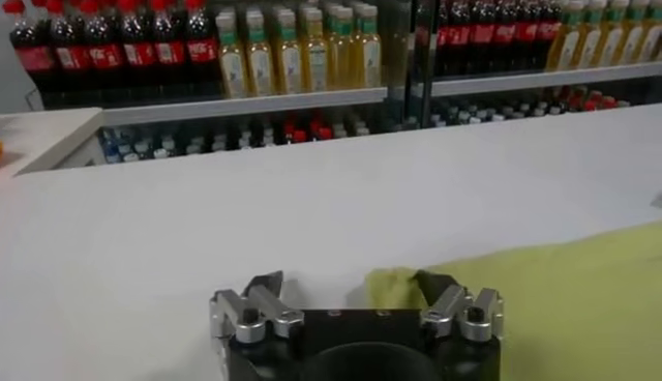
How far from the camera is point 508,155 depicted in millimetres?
387

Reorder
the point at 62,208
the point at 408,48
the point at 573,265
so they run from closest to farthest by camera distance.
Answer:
the point at 573,265 → the point at 62,208 → the point at 408,48

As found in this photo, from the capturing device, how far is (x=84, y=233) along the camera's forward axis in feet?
0.93

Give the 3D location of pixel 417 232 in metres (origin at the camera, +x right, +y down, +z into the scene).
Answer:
(0.069, 0.029, 0.275)

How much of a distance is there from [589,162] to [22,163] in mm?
668

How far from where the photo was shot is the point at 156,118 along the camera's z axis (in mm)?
847

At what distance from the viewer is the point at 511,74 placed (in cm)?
100.0

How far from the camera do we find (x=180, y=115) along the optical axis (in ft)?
2.80

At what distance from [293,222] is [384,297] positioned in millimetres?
101

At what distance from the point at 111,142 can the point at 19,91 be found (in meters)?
0.24

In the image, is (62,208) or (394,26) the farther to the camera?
(394,26)

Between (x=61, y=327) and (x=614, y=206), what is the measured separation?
432mm

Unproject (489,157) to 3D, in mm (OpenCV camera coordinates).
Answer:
(180, -43, 386)

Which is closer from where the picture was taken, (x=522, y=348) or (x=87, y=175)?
(x=522, y=348)

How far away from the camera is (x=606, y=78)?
106.1 cm

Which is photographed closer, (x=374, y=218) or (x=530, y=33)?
(x=374, y=218)

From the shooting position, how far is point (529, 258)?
24.4 cm

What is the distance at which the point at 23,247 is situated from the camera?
26.8 cm

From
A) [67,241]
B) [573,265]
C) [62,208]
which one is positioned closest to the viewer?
[573,265]

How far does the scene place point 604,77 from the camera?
1.06 metres

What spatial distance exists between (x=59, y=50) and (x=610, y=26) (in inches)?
58.01

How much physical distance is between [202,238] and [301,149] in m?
0.18

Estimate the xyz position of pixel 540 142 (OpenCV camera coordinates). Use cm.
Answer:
(25.9, -6.6, 41.8)
